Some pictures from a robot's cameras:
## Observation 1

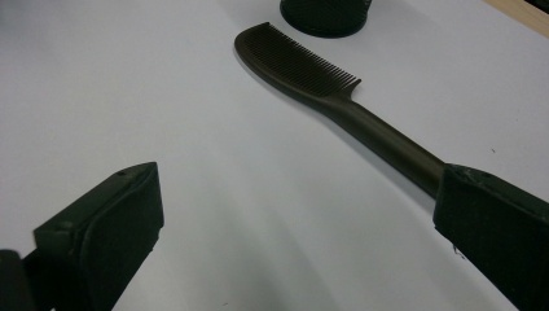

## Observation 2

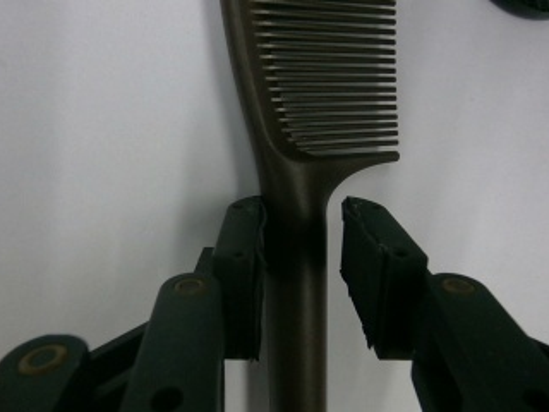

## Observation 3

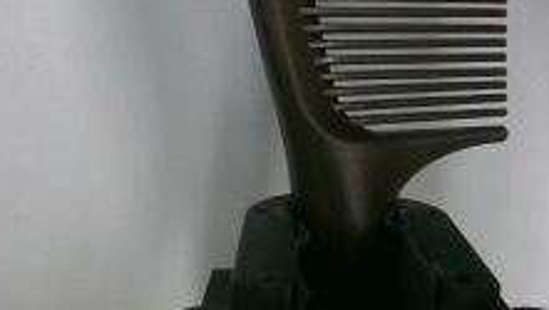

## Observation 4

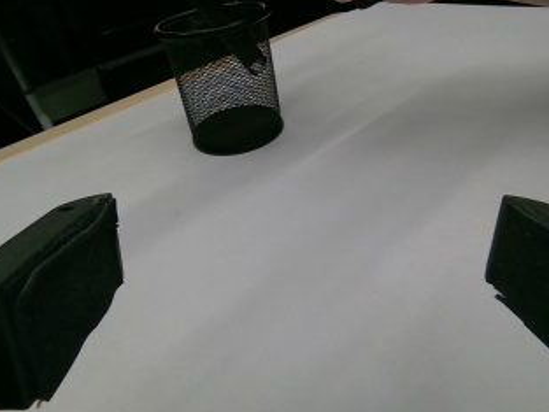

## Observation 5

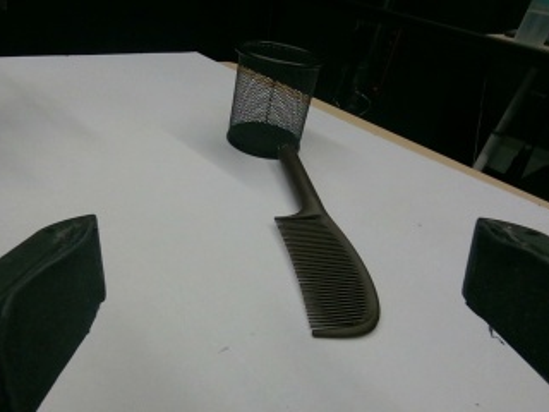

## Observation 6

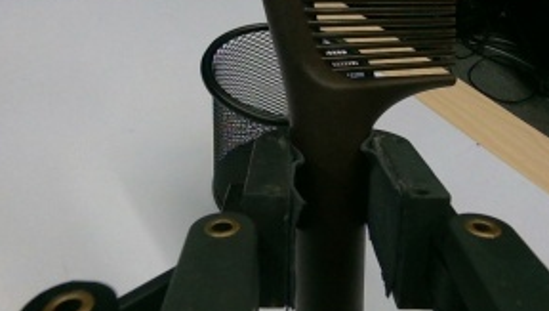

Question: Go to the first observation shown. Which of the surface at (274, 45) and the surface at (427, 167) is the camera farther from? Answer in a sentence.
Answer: Of the surface at (274, 45) and the surface at (427, 167), the camera is farther from the surface at (274, 45).

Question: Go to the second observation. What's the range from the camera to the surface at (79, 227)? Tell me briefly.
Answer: The surface at (79, 227) is at a depth of 99 mm.

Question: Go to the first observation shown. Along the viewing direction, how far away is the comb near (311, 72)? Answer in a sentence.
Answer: From where the picture was taken, the comb near (311, 72) is about 218 mm away.

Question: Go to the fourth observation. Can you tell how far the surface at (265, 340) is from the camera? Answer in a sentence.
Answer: The camera is separated from the surface at (265, 340) by 178 mm.

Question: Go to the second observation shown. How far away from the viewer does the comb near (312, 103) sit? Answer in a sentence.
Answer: The distance from the camera to the comb near (312, 103) is 89 mm.

